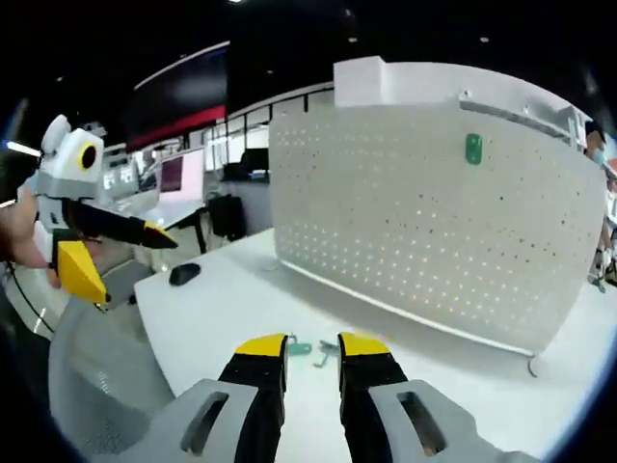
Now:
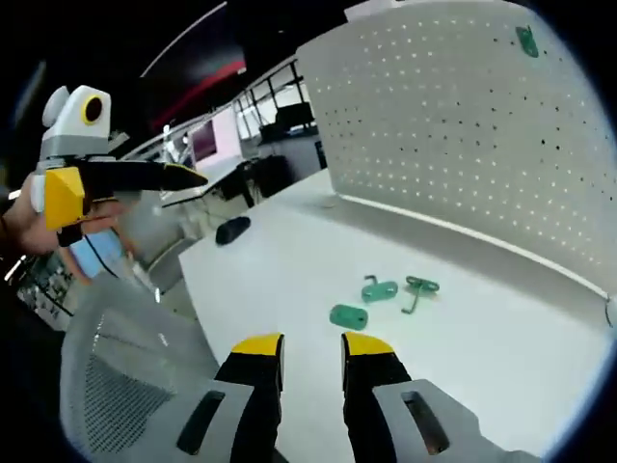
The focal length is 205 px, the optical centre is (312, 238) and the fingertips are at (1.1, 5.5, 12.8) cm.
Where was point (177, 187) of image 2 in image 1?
[152, 244]
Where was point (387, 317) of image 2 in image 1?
[301, 369]
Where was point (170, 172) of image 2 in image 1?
[148, 231]
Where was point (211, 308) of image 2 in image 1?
[165, 340]
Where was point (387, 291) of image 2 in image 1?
[303, 349]
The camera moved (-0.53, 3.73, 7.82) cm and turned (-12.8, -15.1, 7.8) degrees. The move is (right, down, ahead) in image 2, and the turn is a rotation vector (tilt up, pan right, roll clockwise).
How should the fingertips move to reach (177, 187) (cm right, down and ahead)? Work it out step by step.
Match in image 1: (152, 244)
Lens distortion: too large to triangulate
Depth by eye: about 15.5 cm
Right of the camera: about -12.4 cm
Down from the camera: about -4.7 cm
From the fingertips = (right, down, depth) - fingertips = (-12.4, -4.7, 15.5) - (1.1, 5.5, 12.8) = (-13.5, -10.2, 2.7) cm
Would closing now pinch that exact spot? no
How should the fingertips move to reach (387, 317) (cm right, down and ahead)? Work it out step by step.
Match in image 1: (301, 369)
Lens distortion: too large to triangulate
Depth by eye: about 20.5 cm
Right of the camera: about 8.3 cm
Down from the camera: about 8.8 cm
From the fingertips = (right, down, depth) - fingertips = (8.3, 8.8, 20.5) - (1.1, 5.5, 12.8) = (7.2, 3.3, 7.7) cm
Would closing now pinch that exact spot? no
